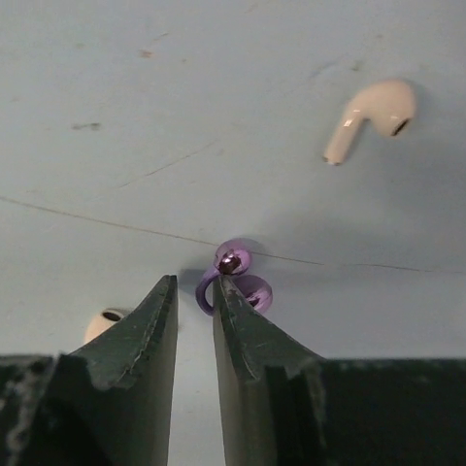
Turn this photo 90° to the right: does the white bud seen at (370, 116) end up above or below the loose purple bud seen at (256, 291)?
below

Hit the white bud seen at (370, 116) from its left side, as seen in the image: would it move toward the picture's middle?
no

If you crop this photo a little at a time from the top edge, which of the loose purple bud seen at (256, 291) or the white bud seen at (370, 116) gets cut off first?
the white bud

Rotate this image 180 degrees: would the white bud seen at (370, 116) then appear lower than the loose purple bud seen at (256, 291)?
yes

